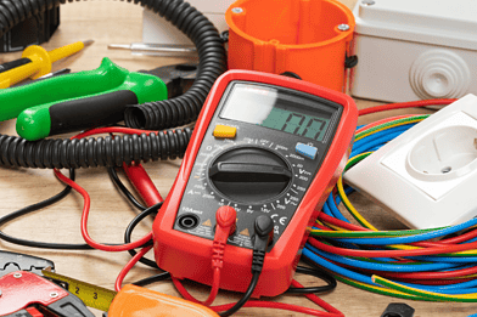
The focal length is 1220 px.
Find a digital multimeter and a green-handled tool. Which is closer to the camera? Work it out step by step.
Digital multimeter: at (254, 177), depth ≈ 64.3 cm
Green-handled tool: at (80, 98), depth ≈ 74.1 cm
Comparison: 64.3 < 74.1
Closer: digital multimeter
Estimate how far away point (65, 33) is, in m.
0.907
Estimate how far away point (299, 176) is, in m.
0.640
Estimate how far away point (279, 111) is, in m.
0.671
